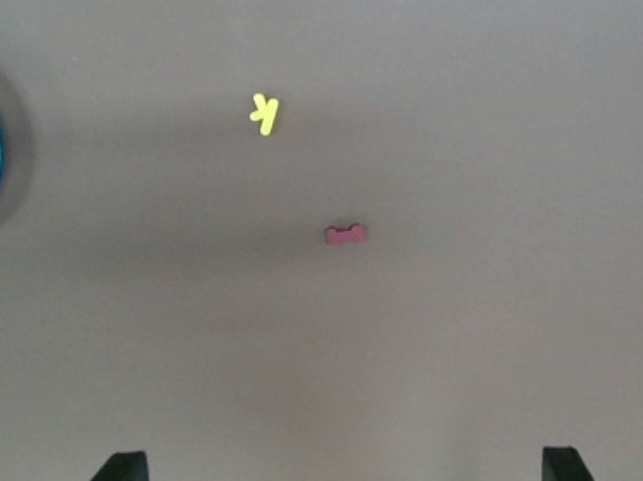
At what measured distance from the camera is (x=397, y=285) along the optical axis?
64.0 cm

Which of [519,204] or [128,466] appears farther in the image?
[519,204]

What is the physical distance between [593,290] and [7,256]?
564 millimetres

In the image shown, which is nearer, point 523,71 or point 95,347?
point 523,71

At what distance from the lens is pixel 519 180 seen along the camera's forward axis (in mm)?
595

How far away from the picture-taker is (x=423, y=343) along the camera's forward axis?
2.158ft

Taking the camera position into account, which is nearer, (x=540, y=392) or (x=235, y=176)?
(x=235, y=176)

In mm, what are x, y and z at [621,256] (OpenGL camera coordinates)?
(285, -15, -609)

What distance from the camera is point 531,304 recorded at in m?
0.633

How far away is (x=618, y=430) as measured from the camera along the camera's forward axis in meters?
0.670

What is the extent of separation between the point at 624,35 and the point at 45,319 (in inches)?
23.82

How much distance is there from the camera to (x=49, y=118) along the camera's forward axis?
0.620m

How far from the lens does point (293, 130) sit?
0.601 metres

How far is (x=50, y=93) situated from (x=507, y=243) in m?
0.435

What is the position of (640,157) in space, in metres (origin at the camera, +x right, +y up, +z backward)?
(0.289, 0.075, -0.577)

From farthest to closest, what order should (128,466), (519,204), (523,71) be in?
(519,204), (523,71), (128,466)

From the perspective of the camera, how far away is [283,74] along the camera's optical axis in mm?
586

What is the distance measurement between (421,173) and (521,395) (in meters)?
0.255

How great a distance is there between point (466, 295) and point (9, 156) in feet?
1.453

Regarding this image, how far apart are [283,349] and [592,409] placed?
1.053ft

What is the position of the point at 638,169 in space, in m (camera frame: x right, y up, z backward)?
(0.289, 0.064, -0.581)

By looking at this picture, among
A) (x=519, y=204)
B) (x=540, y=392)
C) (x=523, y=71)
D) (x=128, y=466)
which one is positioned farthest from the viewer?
(x=540, y=392)

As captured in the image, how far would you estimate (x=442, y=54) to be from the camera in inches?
22.30
